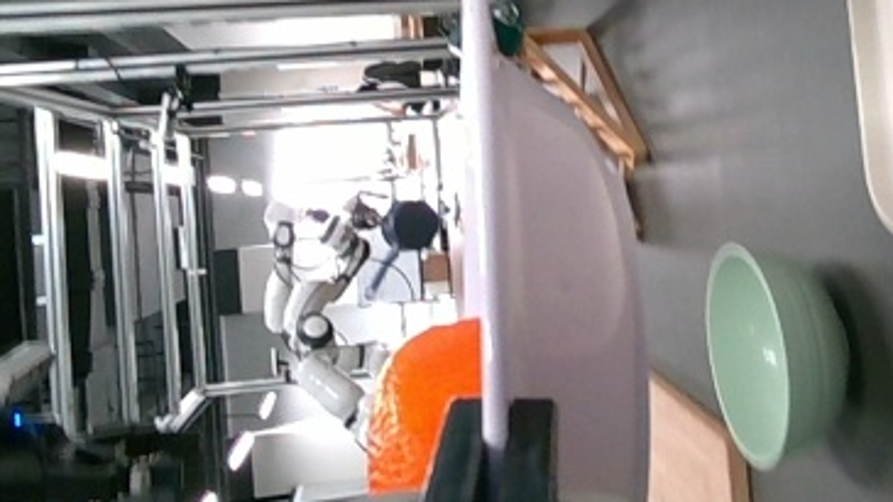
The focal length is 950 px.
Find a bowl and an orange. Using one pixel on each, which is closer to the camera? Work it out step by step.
Bowl: pixel (796, 375), depth ≈ 52.6 cm
Orange: pixel (431, 373), depth ≈ 21.0 cm
Compare the depths: 21.0 < 52.6
Answer: orange
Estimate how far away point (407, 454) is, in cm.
19.5
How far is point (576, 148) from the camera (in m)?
0.196
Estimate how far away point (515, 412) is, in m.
0.153
